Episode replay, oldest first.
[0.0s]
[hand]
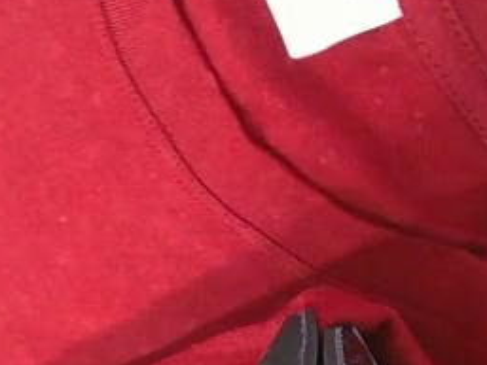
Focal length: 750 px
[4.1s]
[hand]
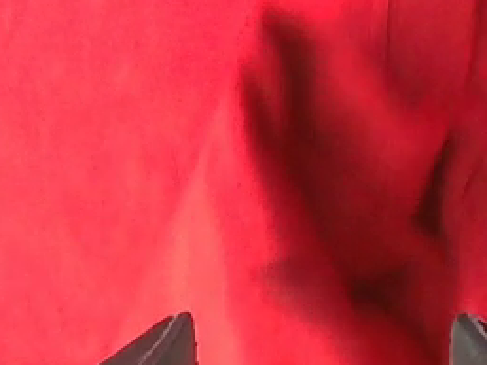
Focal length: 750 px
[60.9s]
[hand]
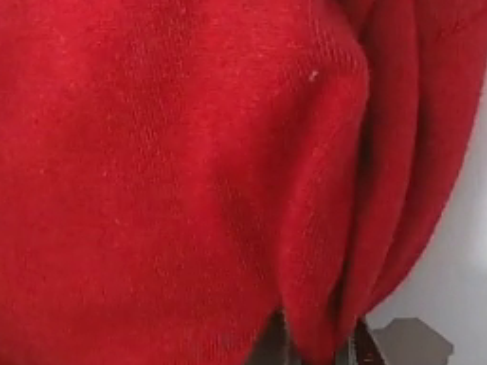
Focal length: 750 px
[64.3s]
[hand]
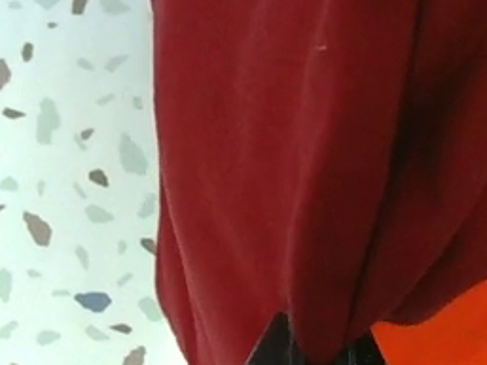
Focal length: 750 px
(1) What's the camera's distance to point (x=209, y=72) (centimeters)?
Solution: 18 cm.
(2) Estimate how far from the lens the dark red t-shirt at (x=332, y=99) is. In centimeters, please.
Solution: 12 cm.
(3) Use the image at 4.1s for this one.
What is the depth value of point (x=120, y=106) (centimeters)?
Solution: 23 cm.
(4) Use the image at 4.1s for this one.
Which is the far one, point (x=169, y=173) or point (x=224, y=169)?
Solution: Point (x=169, y=173).
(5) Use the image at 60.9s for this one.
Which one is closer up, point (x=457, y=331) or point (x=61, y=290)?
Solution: Point (x=457, y=331).
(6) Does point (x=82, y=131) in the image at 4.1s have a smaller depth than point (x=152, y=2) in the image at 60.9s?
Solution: No.
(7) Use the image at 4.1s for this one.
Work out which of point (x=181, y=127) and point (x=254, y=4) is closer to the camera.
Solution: Point (x=254, y=4).
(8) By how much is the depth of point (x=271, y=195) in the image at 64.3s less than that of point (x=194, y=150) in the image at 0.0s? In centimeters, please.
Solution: 5 cm.
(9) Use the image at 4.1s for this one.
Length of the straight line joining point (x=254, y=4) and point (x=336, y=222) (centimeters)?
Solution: 6 cm.
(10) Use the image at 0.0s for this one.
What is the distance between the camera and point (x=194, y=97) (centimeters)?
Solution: 19 cm.
